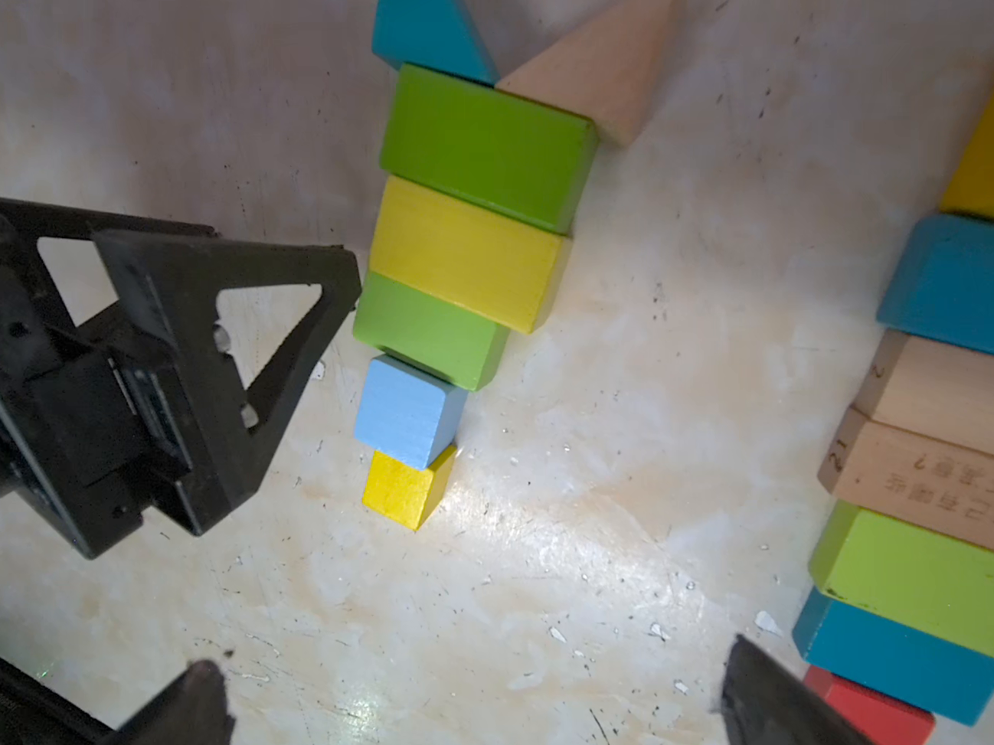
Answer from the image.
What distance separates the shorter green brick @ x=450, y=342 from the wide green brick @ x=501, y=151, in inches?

The shorter green brick @ x=450, y=342 and the wide green brick @ x=501, y=151 sit about 2.3 in from each other.

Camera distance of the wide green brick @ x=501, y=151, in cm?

The wide green brick @ x=501, y=151 is at a depth of 15.5 cm.

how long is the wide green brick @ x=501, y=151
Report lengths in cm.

The actual length of the wide green brick @ x=501, y=151 is close to 6.4 cm.

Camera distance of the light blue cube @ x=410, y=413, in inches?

The light blue cube @ x=410, y=413 lies at roughly 7.1 in from the camera.

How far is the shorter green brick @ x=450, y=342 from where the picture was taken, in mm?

The camera is separated from the shorter green brick @ x=450, y=342 by 176 mm.

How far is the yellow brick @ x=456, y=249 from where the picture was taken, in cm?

From the viewpoint of this photo, the yellow brick @ x=456, y=249 is 16.5 cm away.

